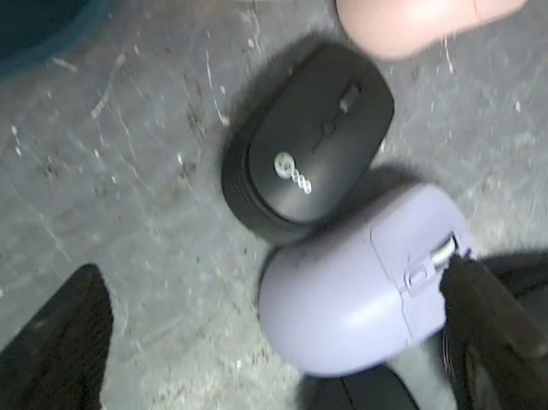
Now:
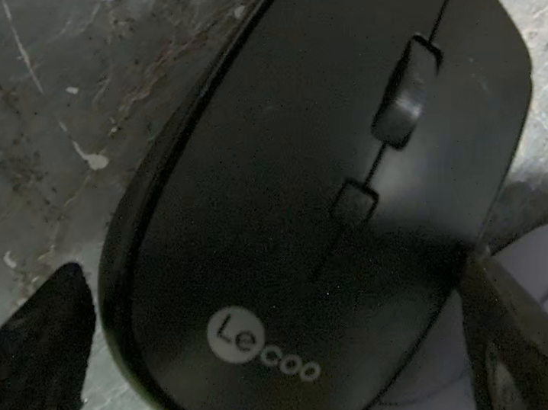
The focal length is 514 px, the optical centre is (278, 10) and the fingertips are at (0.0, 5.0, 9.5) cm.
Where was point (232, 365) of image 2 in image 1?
[282, 179]
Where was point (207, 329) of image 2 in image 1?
[275, 162]
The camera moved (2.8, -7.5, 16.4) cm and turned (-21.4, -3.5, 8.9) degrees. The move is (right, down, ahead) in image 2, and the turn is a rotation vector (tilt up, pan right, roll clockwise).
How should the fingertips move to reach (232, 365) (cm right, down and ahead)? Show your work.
Same point in image 1: (282, 179)
Lens distortion: small
Without the rotation = (282, 179) rotated by (21.4, 3.5, -8.9) degrees = (323, -23)
Shift in y = -23 - 365 = -388 px
Pixels from centre = -23 - 10 = -33 px
Depth = (focal length * move down - pixels from centre * move ahead) / shift = (514 * (-7.5) - (-33) * 16.4) / (-388) = (-3855 - (-541.2)) / (-388) = -3313.8 / (-388) = 8.5 cm
Right of the camera ≈ -0.8 cm
Down from the camera ≈ 5.6 cm
Offset = (right, down, depth) - fingertips = (-0.8, 5.6, 8.5) - (0.0, 5.0, 9.5) = (-0.8, 0.6, -1.0) cm
Between the fingers? yes
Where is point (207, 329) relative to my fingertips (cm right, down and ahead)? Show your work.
Same point in image 1: (275, 162)
Lens distortion: small
Without the rotation = (275, 162) rotated by (21.4, 3.5, -8.9) degrees = (314, -37)
Shift in y = -37 - 329 = -366 px
Pixels from centre = -37 - 10 = -47 px
Depth = (focal length * move down - pixels from centre * move ahead) / shift = (514 * (-7.5) - (-47) * 16.4) / (-366) = (-3855 - (-770.8)) / (-366) = -3084.2 / (-366) = 8.4 cm
Right of the camera ≈ -1.2 cm
Down from the camera ≈ 4.9 cm
Offset = (right, down, depth) - fingertips = (-1.2, 4.9, 8.4) - (0.0, 5.0, 9.5) = (-1.2, -0.1, -1.1) cm
Between the fingers? yes
